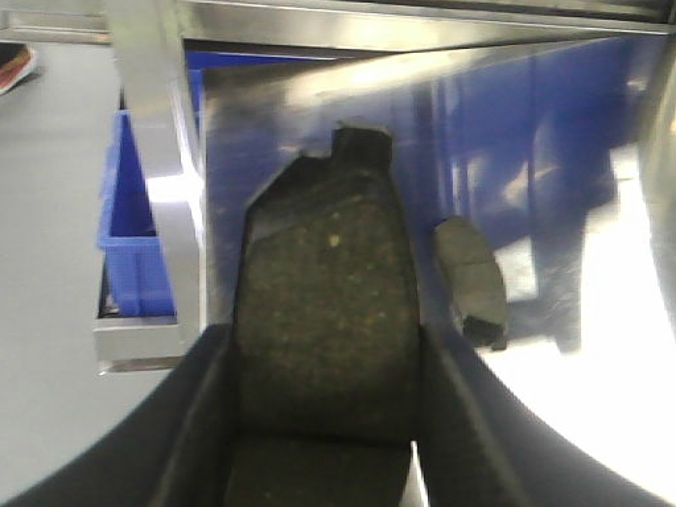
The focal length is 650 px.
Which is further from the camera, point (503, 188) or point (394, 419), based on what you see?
point (503, 188)

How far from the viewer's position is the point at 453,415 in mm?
95

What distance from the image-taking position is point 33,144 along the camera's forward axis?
6.553ft

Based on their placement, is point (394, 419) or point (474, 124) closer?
point (394, 419)

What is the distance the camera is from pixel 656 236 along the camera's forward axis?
1.511ft

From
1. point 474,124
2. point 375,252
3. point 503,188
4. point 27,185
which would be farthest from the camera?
point 27,185

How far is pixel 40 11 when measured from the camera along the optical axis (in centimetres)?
61.2

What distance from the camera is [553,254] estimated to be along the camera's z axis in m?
0.447

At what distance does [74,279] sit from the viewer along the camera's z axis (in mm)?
1563

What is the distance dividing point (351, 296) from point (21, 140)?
2171mm

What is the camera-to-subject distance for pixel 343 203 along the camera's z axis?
0.365ft

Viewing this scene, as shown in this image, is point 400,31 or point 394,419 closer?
point 394,419

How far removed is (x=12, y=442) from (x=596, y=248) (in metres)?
1.169

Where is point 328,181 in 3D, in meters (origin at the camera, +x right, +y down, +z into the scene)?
(-0.002, -0.013, 0.116)

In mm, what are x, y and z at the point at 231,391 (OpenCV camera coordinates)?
(-18, 23, 111)

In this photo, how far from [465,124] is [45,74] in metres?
2.195

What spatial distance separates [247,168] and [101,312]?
0.558 metres

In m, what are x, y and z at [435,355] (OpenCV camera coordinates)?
(0.016, 0.017, 0.108)

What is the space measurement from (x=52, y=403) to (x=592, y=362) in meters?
1.188

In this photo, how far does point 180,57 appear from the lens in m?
0.625

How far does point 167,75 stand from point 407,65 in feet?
0.792

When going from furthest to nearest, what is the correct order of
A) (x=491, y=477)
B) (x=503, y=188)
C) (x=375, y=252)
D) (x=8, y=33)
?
(x=8, y=33) > (x=503, y=188) > (x=375, y=252) > (x=491, y=477)

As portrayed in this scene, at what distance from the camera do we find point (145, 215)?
42.75 inches
